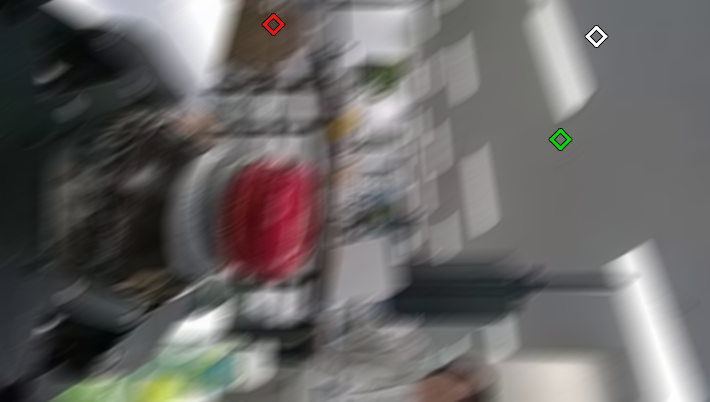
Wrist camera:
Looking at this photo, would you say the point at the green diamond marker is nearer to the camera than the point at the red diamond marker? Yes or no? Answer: no
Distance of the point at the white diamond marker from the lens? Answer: 2.63 meters
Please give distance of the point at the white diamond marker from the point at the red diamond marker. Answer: 2.43 meters
